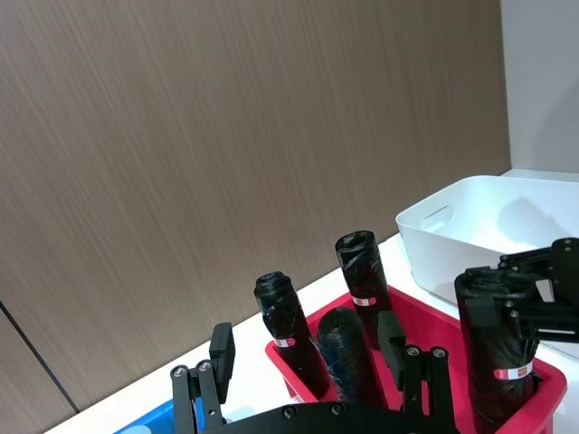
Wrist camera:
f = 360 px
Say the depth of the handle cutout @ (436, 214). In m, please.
0.572m
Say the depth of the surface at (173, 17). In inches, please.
19.1in
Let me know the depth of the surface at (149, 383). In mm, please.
526mm
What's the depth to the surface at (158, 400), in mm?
490mm
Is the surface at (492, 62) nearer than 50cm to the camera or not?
no
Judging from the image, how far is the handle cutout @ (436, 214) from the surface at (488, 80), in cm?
42.1cm
